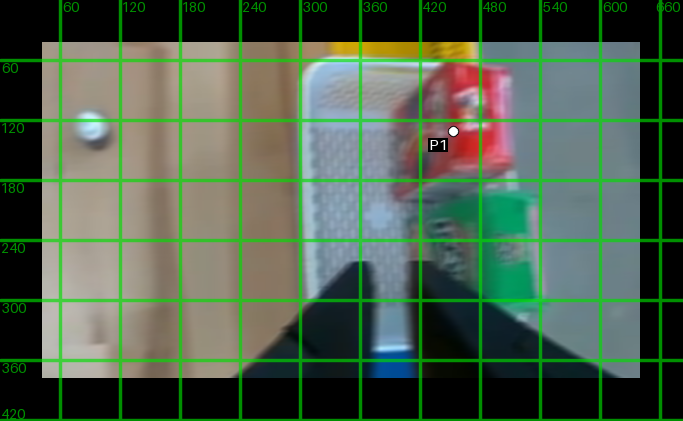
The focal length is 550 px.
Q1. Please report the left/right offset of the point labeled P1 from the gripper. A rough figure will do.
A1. 5 centimetres to the right

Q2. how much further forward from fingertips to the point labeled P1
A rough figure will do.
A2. 24 centimetres

